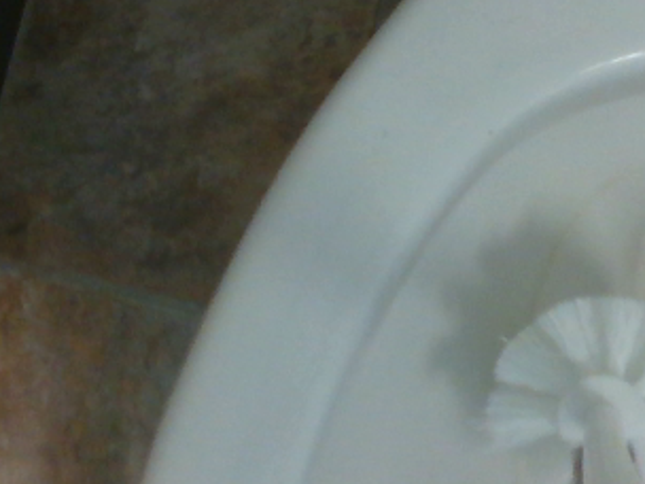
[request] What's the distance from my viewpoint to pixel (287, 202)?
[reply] The distance between the lens and pixel (287, 202) is 31.8 centimeters.
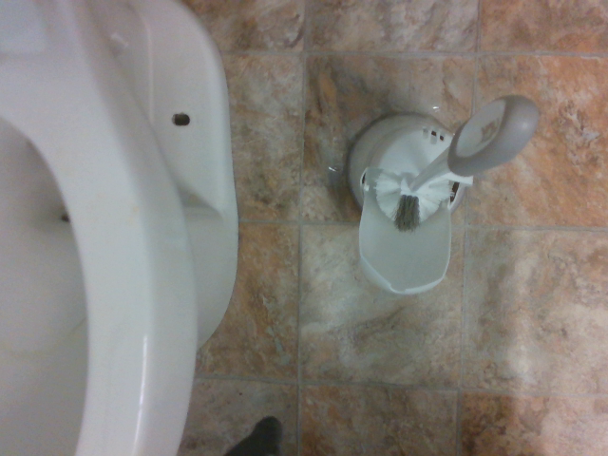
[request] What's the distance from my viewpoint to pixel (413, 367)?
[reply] The distance between the lens and pixel (413, 367) is 70.4 centimeters.
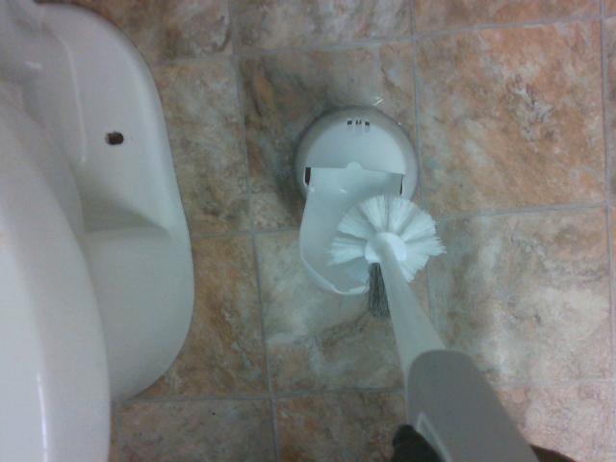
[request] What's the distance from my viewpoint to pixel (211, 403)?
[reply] The distance between the lens and pixel (211, 403) is 71.3 centimeters.
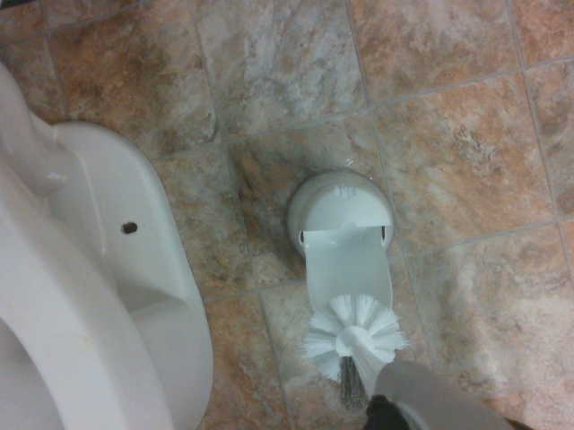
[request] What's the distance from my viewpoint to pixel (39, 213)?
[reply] The distance between the lens and pixel (39, 213) is 39.3 centimeters.
